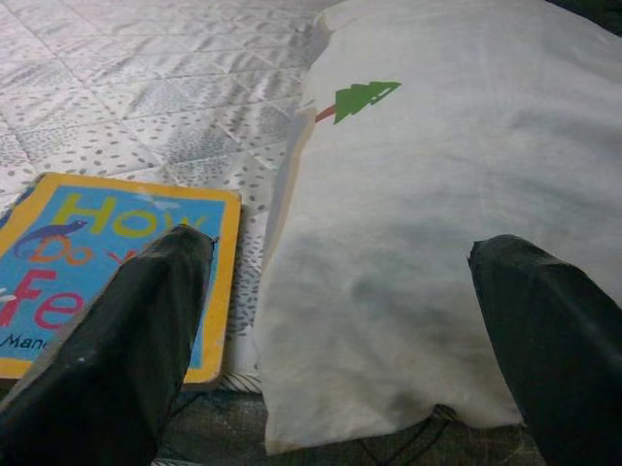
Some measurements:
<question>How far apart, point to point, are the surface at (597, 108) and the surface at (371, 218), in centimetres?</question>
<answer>My estimate is 12.7 cm.</answer>
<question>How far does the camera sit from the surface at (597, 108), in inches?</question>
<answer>Somewhere near 7.9 in.</answer>
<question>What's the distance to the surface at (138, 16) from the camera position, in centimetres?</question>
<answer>Roughly 75.3 cm from the viewpoint.</answer>
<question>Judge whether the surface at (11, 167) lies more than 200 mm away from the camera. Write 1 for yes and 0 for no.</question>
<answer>1</answer>
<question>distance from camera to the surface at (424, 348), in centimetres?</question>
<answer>20.0 cm from the camera.</answer>
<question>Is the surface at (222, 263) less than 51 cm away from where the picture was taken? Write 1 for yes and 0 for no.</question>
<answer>1</answer>
